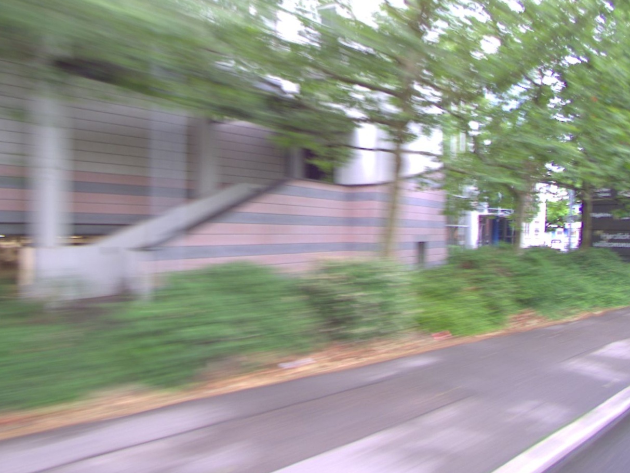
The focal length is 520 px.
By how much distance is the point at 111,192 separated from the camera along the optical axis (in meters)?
12.8

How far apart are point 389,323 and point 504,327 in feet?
10.2

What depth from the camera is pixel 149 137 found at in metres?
13.7

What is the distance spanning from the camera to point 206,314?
4.87 meters

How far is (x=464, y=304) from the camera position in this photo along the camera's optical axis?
8.92 m

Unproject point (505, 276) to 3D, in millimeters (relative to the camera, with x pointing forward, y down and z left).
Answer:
(9979, 715, -3408)

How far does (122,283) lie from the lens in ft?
37.7

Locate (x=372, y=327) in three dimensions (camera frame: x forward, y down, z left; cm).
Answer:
(696, 116, -74)

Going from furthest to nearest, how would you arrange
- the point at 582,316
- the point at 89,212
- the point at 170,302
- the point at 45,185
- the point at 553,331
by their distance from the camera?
the point at 89,212 → the point at 582,316 → the point at 45,185 → the point at 553,331 → the point at 170,302

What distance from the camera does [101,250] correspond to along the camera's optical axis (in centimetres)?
1102

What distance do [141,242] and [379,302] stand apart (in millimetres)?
7185

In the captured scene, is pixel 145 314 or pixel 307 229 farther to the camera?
pixel 307 229

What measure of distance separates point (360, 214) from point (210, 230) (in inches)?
251

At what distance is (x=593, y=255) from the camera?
15.5 metres

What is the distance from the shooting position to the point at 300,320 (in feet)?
19.7

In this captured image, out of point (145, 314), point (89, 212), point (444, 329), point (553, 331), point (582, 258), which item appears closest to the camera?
point (145, 314)

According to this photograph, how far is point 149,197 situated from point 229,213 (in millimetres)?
3189

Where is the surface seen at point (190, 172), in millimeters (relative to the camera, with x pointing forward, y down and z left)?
(14702, -1806, 3605)

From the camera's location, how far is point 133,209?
13.3m

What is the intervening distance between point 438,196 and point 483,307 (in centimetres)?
1226

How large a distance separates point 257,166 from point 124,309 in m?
12.7

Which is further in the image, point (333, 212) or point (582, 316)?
point (333, 212)

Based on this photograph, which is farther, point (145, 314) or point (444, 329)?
point (444, 329)
